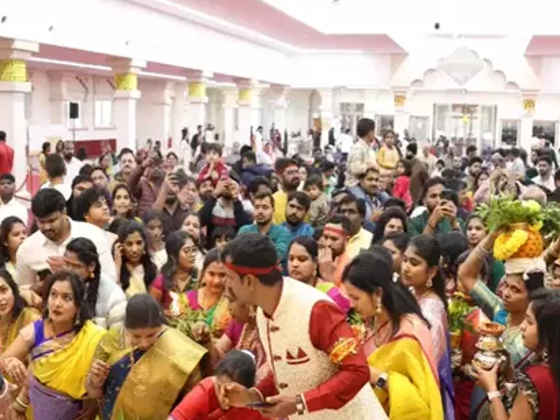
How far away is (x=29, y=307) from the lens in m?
3.66

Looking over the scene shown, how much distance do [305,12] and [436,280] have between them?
11.6 m

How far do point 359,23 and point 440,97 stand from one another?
1081cm

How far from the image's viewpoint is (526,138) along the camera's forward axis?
20.8 m

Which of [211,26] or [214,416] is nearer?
[214,416]

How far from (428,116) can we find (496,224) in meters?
23.1

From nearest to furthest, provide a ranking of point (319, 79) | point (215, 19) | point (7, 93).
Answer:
point (7, 93), point (215, 19), point (319, 79)

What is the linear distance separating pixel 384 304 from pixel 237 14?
1117 centimetres

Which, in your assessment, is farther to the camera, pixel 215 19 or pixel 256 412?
pixel 215 19

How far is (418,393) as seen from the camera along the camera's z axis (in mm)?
2852

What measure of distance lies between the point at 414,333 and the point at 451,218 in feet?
9.76

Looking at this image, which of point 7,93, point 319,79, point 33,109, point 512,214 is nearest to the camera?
point 512,214

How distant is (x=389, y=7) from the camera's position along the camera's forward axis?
15344 mm

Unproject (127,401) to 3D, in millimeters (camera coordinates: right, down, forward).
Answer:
(-571, 716, 3013)

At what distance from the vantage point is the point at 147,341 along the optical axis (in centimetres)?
303

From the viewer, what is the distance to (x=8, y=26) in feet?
29.4

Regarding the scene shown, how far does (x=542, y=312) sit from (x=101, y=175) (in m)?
5.45

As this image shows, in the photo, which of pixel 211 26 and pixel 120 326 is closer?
pixel 120 326

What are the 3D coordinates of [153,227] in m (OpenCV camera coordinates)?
(-0.84, 0.11, 5.40)

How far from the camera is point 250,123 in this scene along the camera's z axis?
64.5 ft

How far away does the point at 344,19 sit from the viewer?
51.6 feet

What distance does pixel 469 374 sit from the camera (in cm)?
316

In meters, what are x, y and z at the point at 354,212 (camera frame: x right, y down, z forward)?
(0.50, 0.01, 5.47)
